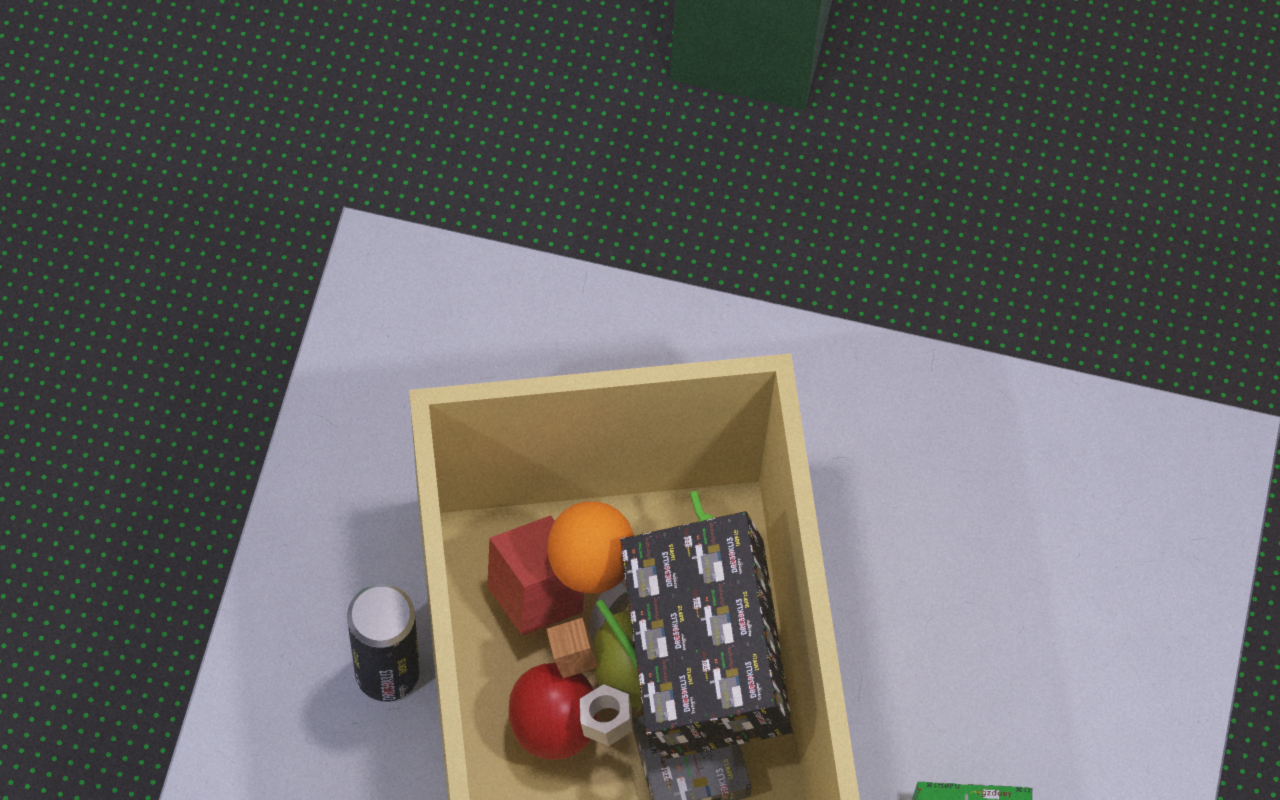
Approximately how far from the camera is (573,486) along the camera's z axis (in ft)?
9.158

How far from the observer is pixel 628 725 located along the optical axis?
264.2 centimetres

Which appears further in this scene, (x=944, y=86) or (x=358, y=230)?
(x=944, y=86)

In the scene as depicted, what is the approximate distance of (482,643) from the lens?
2761 mm

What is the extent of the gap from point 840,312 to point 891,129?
23.8 cm

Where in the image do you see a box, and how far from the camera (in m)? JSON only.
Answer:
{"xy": [705, 636], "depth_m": 2.573}

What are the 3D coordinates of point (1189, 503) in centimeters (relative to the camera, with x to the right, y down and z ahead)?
(46.3, 8.7, 283.5)

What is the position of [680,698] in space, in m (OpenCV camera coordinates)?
(0.031, 0.227, 2.557)

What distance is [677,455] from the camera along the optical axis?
275.9 cm

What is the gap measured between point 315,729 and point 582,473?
0.301 metres

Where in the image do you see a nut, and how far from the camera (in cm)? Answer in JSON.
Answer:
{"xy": [599, 703], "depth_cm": 265.9}

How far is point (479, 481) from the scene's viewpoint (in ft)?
9.050

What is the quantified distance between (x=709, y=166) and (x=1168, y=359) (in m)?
0.549

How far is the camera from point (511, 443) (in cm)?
269.7

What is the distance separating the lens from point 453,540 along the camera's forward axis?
279.8cm

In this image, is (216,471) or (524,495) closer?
(524,495)

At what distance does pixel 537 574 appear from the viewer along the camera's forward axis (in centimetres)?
269.4

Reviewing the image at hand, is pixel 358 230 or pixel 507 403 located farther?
pixel 358 230

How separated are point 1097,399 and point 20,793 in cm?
122.5
